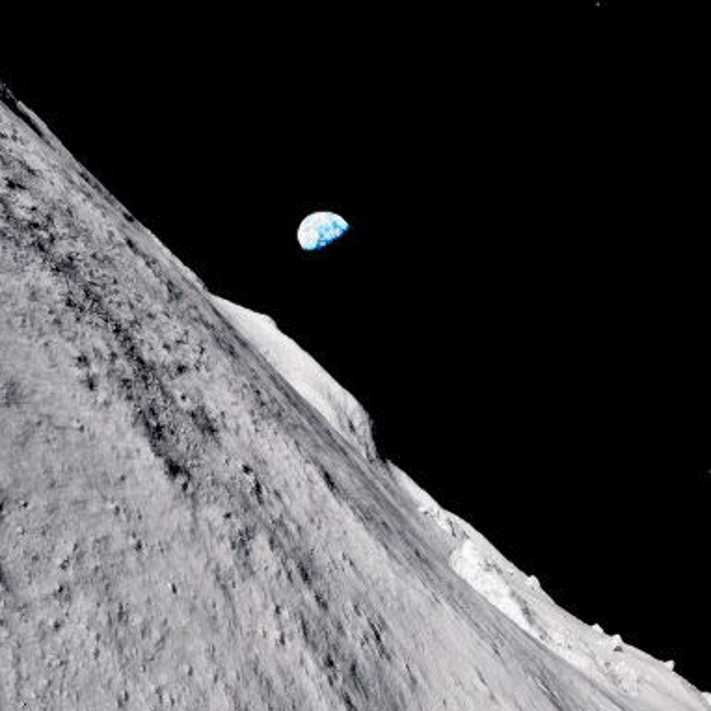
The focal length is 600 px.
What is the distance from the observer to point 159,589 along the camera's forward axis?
13.5m

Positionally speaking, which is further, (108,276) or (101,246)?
(101,246)

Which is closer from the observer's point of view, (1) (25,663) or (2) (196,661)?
(1) (25,663)

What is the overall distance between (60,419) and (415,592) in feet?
69.2

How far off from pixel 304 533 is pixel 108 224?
4381 cm

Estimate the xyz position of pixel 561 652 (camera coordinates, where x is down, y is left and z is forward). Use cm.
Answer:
(3352, -2324, 6232)

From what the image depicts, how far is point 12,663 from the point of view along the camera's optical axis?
30.1 ft

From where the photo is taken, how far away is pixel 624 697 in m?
62.9

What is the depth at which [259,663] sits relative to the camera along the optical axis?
1404cm

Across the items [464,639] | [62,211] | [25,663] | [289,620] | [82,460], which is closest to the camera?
[25,663]

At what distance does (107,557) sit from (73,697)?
3.78 meters

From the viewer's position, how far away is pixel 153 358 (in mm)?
28962

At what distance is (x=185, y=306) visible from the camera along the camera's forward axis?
2229 inches

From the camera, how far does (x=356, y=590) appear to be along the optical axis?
77.3 feet

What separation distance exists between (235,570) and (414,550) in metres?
29.6

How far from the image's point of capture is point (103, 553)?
1303 cm

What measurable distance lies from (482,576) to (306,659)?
196 feet

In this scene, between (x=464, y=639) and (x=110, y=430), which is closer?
(x=110, y=430)

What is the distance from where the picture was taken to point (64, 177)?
196 feet

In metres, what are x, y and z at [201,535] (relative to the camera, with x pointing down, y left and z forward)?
(5.17, 4.22, 17.24)

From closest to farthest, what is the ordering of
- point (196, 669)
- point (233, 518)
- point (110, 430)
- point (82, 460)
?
point (196, 669)
point (82, 460)
point (110, 430)
point (233, 518)

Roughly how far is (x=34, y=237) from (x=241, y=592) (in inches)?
822

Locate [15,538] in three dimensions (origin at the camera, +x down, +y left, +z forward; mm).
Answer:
(3379, 6021, 11426)
